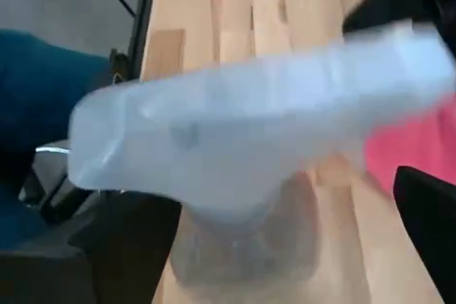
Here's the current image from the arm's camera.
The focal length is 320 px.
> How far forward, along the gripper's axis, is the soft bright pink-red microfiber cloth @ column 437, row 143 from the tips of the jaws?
The soft bright pink-red microfiber cloth @ column 437, row 143: 0.203 meters.
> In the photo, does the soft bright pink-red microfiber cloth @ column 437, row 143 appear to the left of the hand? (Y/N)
N.
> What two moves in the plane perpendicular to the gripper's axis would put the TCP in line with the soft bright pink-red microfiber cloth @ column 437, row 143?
Aligning the claw with the soft bright pink-red microfiber cloth @ column 437, row 143 in the gripper frame takes 0.169 meters to the right and 0.073 meters down.
